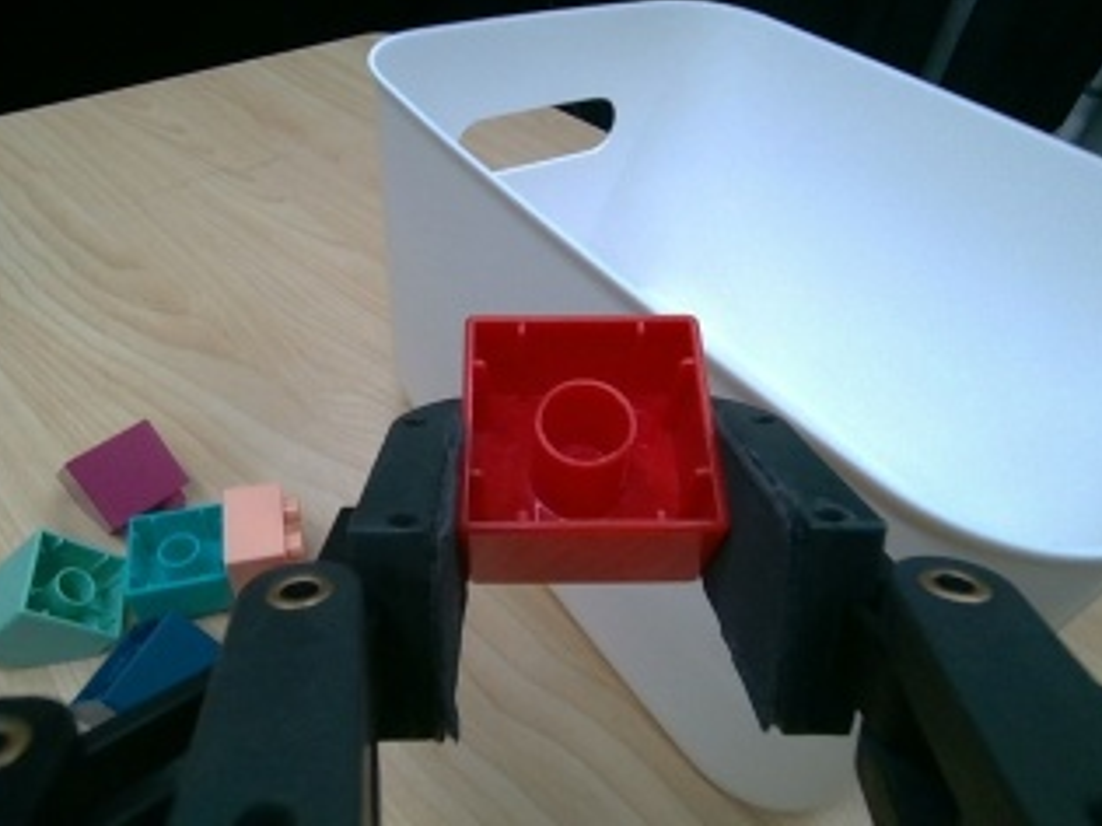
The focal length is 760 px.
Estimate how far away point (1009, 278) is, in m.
0.26
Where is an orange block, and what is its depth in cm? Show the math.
Position in the image: (260, 537)
Edge pixels: (225, 539), (302, 539)
Size in pixels = 302 - 225 = 77 px
Real size ~ 2.4 cm
Depth = focal length * real size / size in pixels = 760 * 2.4 / 77 = 23.7 cm
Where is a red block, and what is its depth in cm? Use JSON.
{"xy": [589, 484], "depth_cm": 9.1}
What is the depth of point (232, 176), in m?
0.47
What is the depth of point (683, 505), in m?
0.09
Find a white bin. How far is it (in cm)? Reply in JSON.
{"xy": [977, 302], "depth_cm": 27.3}
